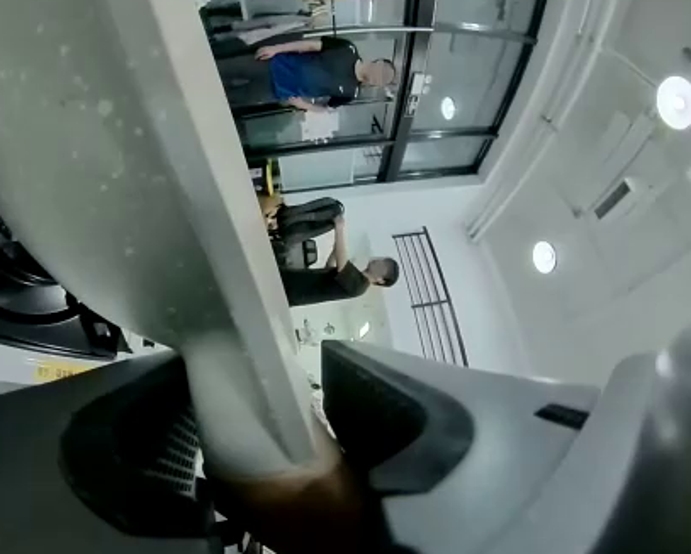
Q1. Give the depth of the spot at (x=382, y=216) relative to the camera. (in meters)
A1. ~4.13 meters

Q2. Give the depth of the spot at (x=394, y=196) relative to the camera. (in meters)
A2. ~3.75 meters

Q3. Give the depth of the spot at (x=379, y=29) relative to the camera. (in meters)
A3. ~1.84 meters

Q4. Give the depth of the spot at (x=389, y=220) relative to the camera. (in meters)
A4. ~4.25 meters

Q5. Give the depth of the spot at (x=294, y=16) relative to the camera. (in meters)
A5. ~1.35 meters

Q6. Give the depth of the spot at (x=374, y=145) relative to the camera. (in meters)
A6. ~3.20 meters

